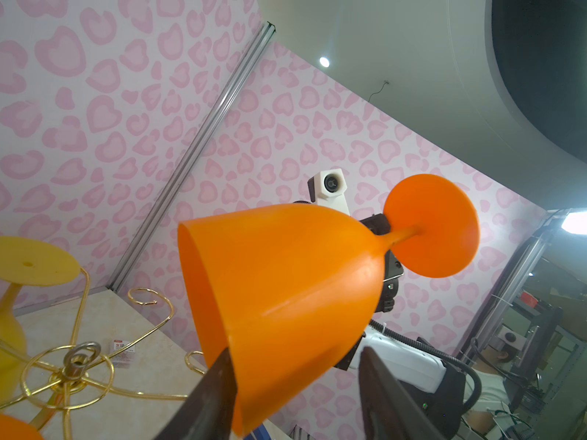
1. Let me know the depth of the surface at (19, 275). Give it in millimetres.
213 millimetres
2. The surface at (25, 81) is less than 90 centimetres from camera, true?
yes
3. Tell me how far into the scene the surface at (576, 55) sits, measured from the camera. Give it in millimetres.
1542 millimetres
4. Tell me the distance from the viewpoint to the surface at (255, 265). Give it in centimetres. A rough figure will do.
8 centimetres
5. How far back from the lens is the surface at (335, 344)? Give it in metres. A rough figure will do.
0.10 metres
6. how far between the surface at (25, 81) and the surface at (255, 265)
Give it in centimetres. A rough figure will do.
55 centimetres
